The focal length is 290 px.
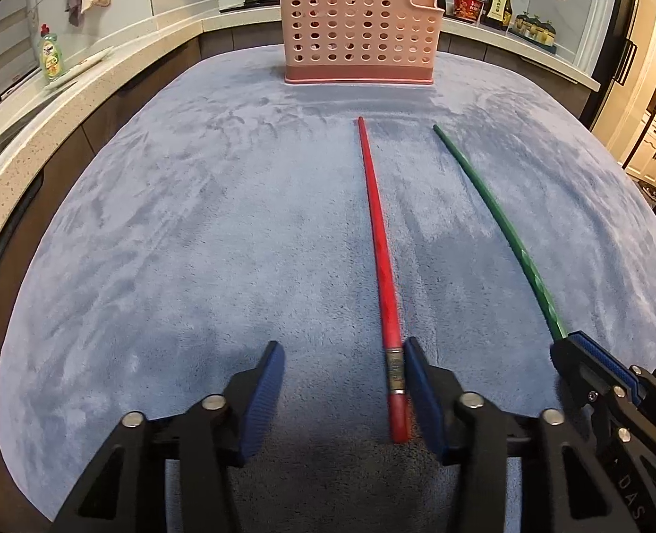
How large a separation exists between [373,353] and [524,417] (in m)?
0.07

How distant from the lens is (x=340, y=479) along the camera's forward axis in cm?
9.1

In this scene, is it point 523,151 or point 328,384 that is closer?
point 328,384

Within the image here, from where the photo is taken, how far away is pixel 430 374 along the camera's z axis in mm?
89

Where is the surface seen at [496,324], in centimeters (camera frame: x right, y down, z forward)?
(8.3, 2.9, 12.5)

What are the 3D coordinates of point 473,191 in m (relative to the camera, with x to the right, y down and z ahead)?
(0.101, -0.052, 0.180)

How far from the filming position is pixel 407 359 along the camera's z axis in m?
0.11

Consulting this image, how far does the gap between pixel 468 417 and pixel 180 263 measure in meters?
0.15

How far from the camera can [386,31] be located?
23.9 cm

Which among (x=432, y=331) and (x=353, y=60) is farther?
(x=353, y=60)

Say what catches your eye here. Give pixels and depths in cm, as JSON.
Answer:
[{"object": "blue-covered counter", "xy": [160, 257], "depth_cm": 15.2}, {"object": "pink perforated holder", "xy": [359, 28], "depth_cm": 23.5}, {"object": "red chopstick", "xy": [380, 266], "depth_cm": 14.4}]

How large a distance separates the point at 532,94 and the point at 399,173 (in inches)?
15.98

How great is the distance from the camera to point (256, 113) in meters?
0.24

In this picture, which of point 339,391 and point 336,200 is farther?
point 336,200

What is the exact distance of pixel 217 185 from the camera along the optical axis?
0.18 meters

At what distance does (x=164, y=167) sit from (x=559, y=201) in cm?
32.5

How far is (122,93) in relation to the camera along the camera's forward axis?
0.32m

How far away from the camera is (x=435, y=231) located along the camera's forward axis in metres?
0.16
